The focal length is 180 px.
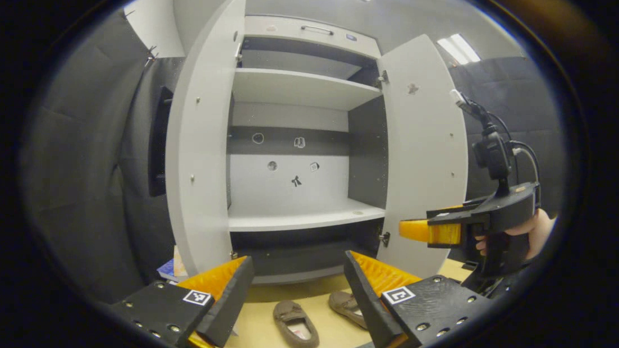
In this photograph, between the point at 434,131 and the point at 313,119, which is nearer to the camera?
the point at 434,131

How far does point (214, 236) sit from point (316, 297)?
1.515 feet

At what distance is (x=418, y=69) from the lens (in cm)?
38.7

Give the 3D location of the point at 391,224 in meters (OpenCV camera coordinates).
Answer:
(0.276, 0.191, 0.534)

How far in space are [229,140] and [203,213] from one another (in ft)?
1.469

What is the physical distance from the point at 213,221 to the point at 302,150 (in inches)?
20.10

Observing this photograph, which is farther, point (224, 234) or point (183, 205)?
point (224, 234)

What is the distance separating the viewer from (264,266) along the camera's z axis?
516mm

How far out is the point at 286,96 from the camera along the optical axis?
61.2 centimetres

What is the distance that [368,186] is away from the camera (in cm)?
65.8

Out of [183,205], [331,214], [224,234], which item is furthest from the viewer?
[331,214]

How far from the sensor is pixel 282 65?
651 millimetres

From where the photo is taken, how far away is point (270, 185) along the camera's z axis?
2.191 feet

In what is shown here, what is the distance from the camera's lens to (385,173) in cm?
57.7

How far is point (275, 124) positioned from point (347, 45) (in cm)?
48.1

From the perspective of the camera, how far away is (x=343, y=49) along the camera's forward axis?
1.740 feet

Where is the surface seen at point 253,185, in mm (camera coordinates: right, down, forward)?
(-209, 50, 645)

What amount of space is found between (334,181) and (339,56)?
61.1 centimetres

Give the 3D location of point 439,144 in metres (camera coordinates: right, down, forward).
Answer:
(0.348, -0.082, 0.376)

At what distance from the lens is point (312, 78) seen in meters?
0.495

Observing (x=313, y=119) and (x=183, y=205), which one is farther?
(x=313, y=119)

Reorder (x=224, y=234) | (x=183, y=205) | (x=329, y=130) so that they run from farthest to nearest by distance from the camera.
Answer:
(x=329, y=130), (x=224, y=234), (x=183, y=205)

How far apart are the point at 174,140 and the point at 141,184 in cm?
110.0
